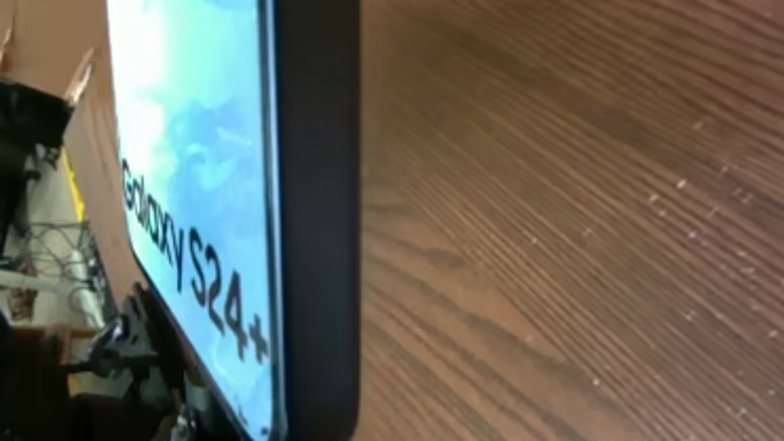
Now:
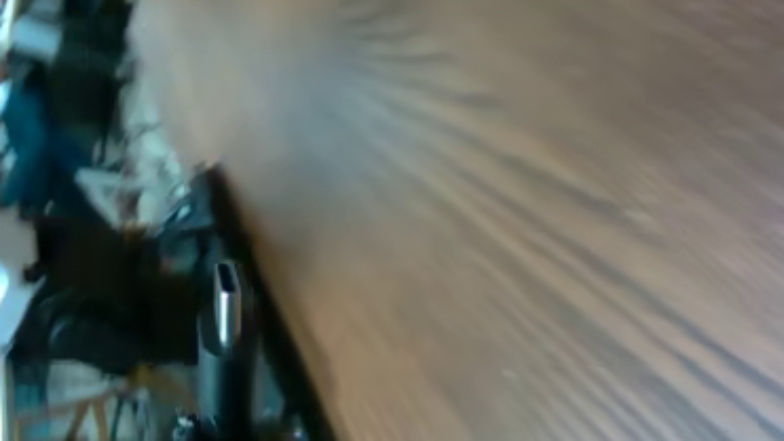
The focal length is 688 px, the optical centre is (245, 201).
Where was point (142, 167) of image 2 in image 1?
[42, 266]
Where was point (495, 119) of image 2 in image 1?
[458, 276]
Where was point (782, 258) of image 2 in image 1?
[742, 440]
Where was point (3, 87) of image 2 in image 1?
out of view
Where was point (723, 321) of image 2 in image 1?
out of view
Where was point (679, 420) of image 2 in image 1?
out of view
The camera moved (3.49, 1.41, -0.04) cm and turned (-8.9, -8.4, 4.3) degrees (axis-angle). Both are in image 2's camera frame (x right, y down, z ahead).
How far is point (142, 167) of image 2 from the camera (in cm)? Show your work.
In image 1: (42, 266)
Lens distortion: small
With the camera's turn undone = (42, 266) rotated by (8.9, 8.4, -4.3) degrees = (150, 169)
Shift in x = 150 - 142 = 8 px, too small to triangulate
Estimated depth ≈ 339.9 cm
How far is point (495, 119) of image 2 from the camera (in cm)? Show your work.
In image 1: (458, 276)
Lens distortion: small
With the camera's turn undone = (458, 276) rotated by (8.9, 8.4, -4.3) degrees = (575, 149)
Shift in x = 575 - 495 = 80 px
Pixels from centre = 575 - 245 = 330 px
Depth = (focal length × move right - pixels from centre × move ahead) / shift = (688 × 3.49 - 330 × (-0.04)) / 80 = (2401.12 - (-13.2)) / 80 = 2414.32 / 80 = 30.2 cm
